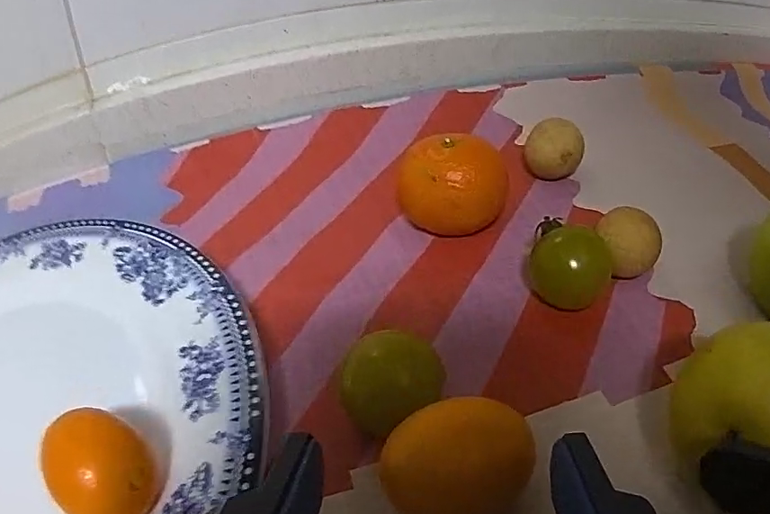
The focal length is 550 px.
Moving at the same steady speed straight from the camera, which could the gripper reach first, the yellow-green fruit at (759, 382) or the orange at (454, 174)?
A) the orange B) the yellow-green fruit
B) the yellow-green fruit
Which way, right or left, is the correct direction to pan the camera to centre the yellow-green fruit at (759, 382)?
A) left B) right
B) right
To tow the yellow-green fruit at (759, 382) toward the nearer side edge of the picture, do you pull it right?
A) no B) yes
B) yes
Would the yellow-green fruit at (759, 382) need a longer hook than the orange at (454, 174) to pull it in to the camera?
A) yes B) no
B) no
